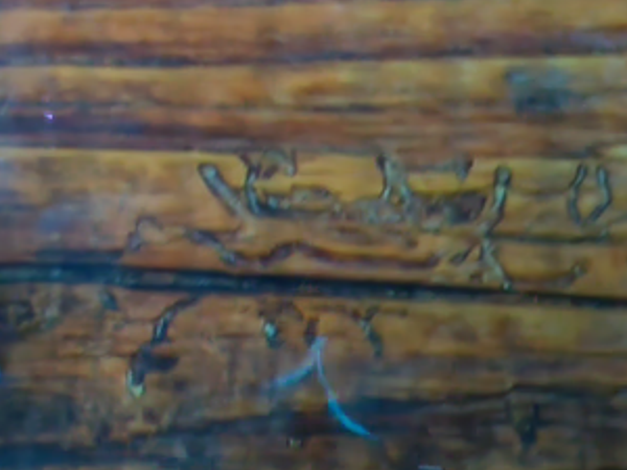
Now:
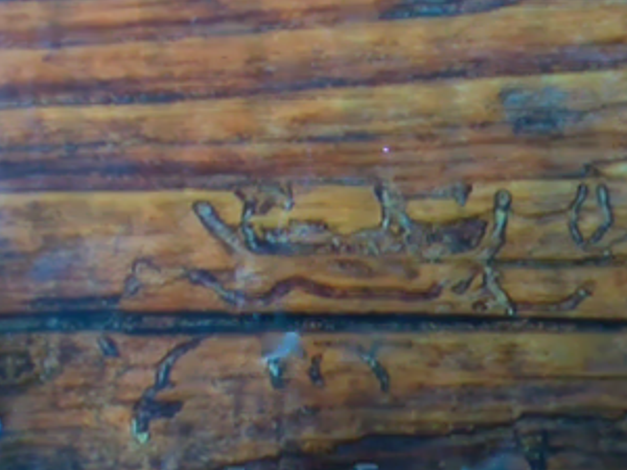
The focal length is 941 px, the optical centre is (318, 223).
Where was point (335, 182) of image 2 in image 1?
[338, 152]
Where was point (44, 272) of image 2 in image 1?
[50, 225]
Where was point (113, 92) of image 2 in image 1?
[127, 56]
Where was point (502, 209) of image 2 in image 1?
[502, 185]
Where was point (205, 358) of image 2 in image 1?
[203, 315]
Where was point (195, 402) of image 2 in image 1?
[191, 358]
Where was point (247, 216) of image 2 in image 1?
[251, 180]
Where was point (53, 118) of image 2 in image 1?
[67, 77]
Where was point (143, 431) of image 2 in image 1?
[138, 384]
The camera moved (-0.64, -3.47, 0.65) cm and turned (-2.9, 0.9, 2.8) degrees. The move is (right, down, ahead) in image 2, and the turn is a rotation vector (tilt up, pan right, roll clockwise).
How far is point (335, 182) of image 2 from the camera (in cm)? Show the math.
In image 1: (338, 152)
Lens distortion: small
Without the rotation = (338, 152) rotated by (2.9, -0.9, -2.8) degrees = (319, 103)
Disparity in y = 103 - 182 = -79 px
Pixels from centre = 103 - 223 = -120 px
Depth = (focal length * move down - pixels from centre * move ahead) / disparity = (941 * (-3.47) - (-120) * 0.65) / (-79) = (-3265.27 - (-78)) / (-79) = -3187.27 / (-79) = 40.3 cm
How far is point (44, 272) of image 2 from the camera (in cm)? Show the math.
In image 1: (50, 225)
Lens distortion: small
Without the rotation = (50, 225) rotated by (2.9, -0.9, -2.8) degrees = (33, 191)
Disparity in y = 191 - 272 = -81 px
Pixels from centre = 191 - 223 = -32 px
Depth = (focal length * move down - pixels from centre * move ahead) / disparity = (941 * (-3.47) - (-32) * 0.65) / (-81) = (-3265.27 - (-20.8)) / (-81) = -3244.47 / (-81) = 40.1 cm
